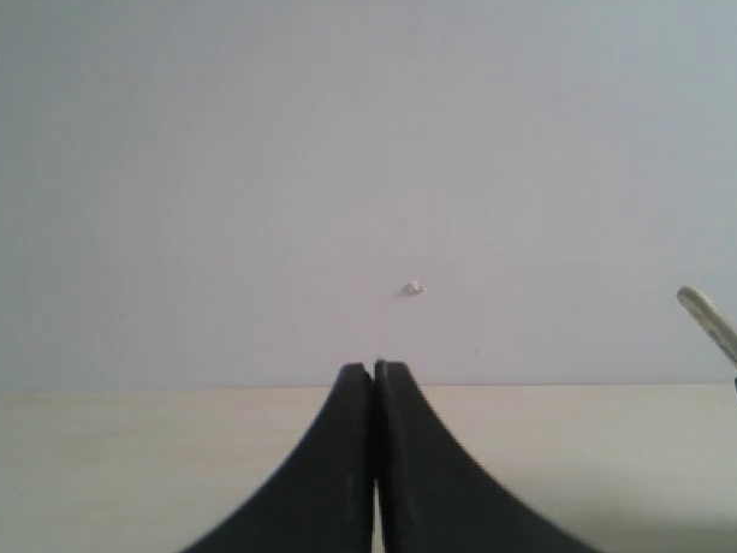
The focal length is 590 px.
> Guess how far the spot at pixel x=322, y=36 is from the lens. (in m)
~0.622 metres
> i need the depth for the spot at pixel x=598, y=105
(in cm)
~67.2 centimetres
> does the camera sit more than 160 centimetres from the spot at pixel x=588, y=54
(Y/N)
N
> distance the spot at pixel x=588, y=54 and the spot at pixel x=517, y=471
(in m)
~0.451 metres
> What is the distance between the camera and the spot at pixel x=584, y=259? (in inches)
~28.6 inches
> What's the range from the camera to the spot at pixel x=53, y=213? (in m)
~0.653 metres
